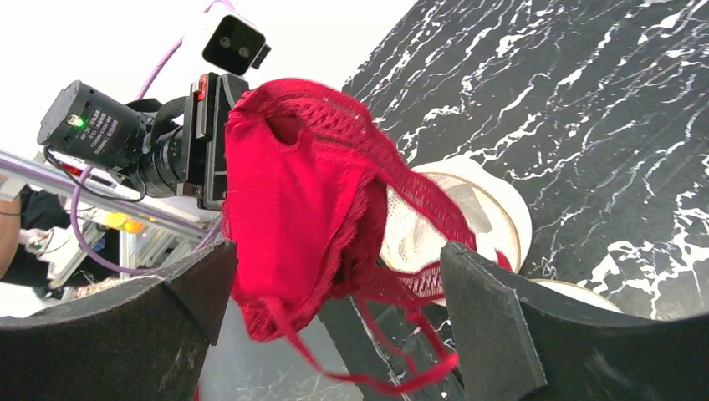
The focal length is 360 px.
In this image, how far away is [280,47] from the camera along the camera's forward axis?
667 millimetres

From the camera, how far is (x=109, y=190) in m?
0.691

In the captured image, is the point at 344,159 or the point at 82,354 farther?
the point at 344,159

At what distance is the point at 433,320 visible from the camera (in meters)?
0.442

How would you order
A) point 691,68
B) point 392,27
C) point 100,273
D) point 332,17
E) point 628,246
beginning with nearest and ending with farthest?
point 628,246 → point 691,68 → point 332,17 → point 392,27 → point 100,273

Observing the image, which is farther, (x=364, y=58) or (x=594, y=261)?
(x=364, y=58)

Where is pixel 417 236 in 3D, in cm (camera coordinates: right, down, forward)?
(7.4, 3.7, 42.8)

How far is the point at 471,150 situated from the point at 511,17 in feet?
0.776

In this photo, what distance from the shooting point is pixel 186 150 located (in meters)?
0.262

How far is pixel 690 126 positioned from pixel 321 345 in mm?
507

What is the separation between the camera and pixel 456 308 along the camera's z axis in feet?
0.409

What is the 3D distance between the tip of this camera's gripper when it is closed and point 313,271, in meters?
0.033

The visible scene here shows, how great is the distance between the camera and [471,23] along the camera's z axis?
604 mm

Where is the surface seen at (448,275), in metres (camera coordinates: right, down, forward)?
(0.034, 0.026, 0.133)

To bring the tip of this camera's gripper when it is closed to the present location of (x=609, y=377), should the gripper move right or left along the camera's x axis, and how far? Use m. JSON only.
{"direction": "right", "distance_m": 0.048}

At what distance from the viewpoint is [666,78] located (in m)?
0.395

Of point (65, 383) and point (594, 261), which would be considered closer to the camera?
point (65, 383)

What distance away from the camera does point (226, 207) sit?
0.754 ft

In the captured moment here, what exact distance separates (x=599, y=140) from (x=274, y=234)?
0.400m

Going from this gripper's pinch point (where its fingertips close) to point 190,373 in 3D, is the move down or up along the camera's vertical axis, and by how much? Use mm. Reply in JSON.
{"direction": "down", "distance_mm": 32}

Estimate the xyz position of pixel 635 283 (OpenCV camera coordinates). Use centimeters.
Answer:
(26.7, 7.5, 34.0)

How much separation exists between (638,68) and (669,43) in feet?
0.125

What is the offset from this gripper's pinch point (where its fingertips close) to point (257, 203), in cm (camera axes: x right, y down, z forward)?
(-4.5, -1.8, 4.9)

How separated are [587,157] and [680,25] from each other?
0.183 m

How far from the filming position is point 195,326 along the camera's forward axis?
109 mm

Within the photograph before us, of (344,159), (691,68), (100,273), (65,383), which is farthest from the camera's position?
(100,273)

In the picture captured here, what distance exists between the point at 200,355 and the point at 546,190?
41.8 cm
